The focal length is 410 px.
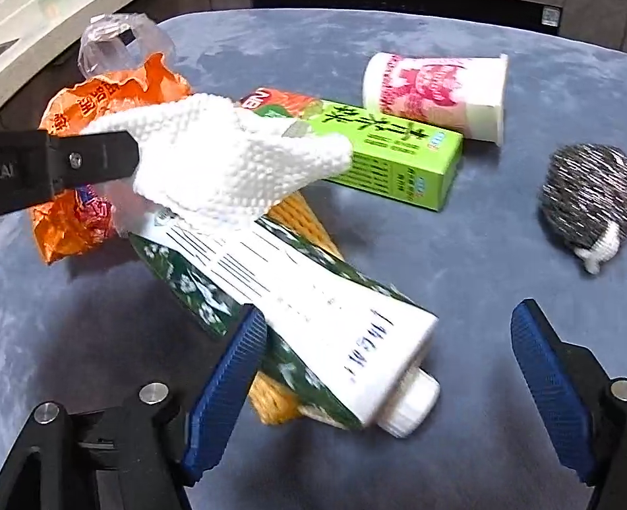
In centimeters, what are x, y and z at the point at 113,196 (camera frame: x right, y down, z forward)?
(-8.7, -2.2, 15.9)

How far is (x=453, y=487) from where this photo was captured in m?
0.14

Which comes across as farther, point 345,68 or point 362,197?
point 345,68

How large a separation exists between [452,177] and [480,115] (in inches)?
1.65

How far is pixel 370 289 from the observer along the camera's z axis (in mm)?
136

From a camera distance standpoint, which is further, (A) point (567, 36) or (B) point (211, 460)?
(A) point (567, 36)

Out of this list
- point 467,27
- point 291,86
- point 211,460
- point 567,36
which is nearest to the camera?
point 211,460

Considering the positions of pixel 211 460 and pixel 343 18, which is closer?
pixel 211 460

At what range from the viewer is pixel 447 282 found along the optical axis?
19.5 cm

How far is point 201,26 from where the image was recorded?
0.44m

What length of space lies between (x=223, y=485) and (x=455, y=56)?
35.7 centimetres

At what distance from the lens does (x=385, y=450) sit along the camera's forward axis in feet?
0.51

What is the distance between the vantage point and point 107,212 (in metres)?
0.21

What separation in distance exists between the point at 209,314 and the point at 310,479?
3.18 inches

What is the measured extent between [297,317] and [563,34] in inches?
26.83

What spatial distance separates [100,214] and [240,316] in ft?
0.47

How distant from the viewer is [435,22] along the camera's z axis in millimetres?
359

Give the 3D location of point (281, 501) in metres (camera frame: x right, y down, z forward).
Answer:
(-0.018, 0.104, 0.150)

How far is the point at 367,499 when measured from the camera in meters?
0.15

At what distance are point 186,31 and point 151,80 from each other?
310 millimetres

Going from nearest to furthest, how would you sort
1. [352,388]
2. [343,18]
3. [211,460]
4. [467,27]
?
[211,460] → [352,388] → [467,27] → [343,18]

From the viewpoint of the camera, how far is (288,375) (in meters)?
0.13

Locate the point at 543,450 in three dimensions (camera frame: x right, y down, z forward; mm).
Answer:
(92, 88, 140)
